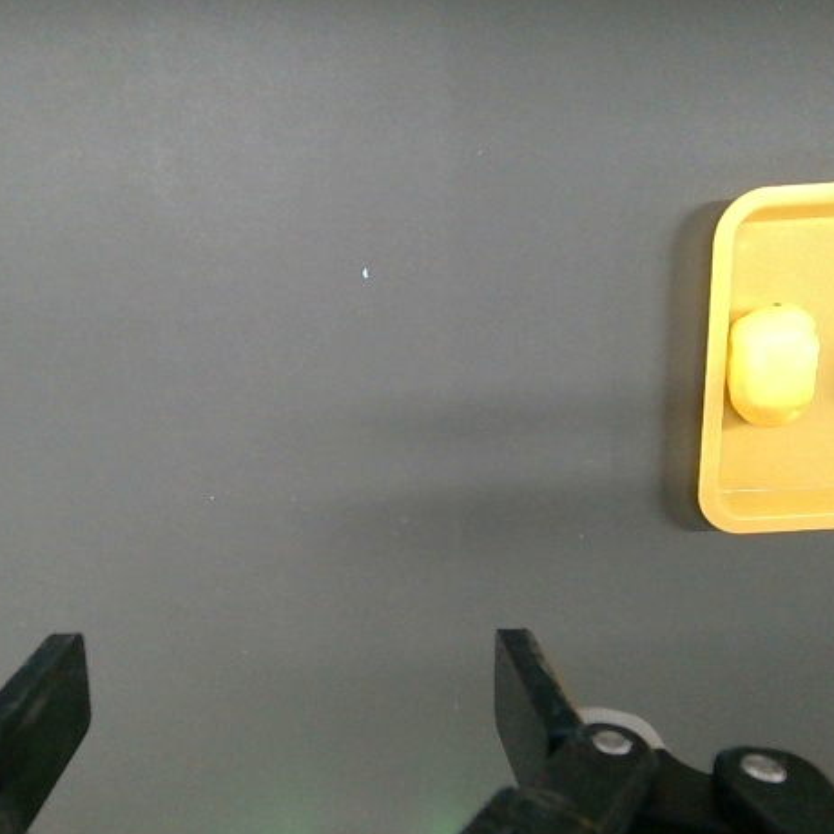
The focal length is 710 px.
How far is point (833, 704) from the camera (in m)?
0.622
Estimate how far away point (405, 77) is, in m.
0.507
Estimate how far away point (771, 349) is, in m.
0.500
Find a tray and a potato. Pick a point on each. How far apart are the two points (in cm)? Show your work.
Tray: pixel (822, 503), depth: about 56.2 cm
Potato: pixel (771, 361), depth: about 50.1 cm
Difference across the image: about 13.5 cm
Depth difference = 56.2 - 50.1 = 6.1 cm
Total distance = sqrt(difference across the image^2 + depth difference^2) = sqrt(13.5^2 + 6.1^2) = 14.8 cm
